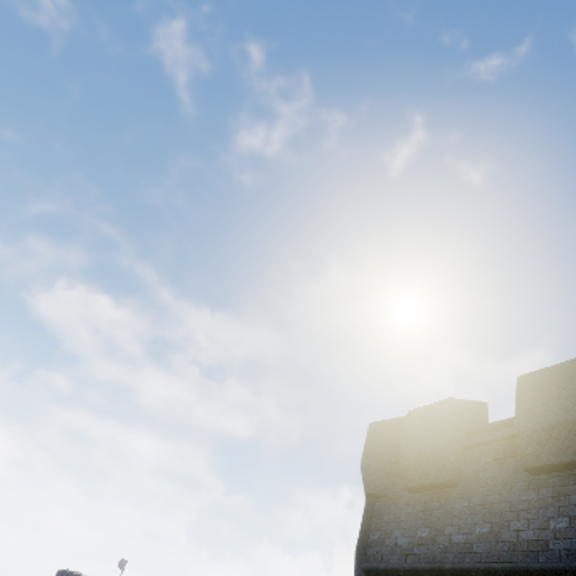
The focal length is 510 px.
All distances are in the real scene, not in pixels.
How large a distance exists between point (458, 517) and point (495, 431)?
1.84 metres

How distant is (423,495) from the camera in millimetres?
10541

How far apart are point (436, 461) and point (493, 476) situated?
1.23 metres

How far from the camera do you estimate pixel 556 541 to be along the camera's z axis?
7594 mm

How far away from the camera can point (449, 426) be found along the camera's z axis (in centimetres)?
1038

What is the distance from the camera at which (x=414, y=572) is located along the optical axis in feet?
31.5

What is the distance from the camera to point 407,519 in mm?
10537

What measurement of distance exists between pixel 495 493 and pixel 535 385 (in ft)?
7.03

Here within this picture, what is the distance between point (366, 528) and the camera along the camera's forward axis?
37.2ft

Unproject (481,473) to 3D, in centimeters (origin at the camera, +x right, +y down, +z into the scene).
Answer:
(383, 367, 959)

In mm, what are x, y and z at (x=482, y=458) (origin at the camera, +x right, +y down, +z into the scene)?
(3924, 3449, 9768)

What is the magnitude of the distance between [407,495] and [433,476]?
3.62 feet

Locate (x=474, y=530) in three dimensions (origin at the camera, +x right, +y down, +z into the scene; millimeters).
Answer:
(3474, 4503, 8973)

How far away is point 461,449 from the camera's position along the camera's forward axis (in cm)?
1032

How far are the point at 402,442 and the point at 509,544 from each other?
3.35 m

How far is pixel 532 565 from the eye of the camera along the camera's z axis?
25.1ft

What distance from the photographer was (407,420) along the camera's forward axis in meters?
11.6
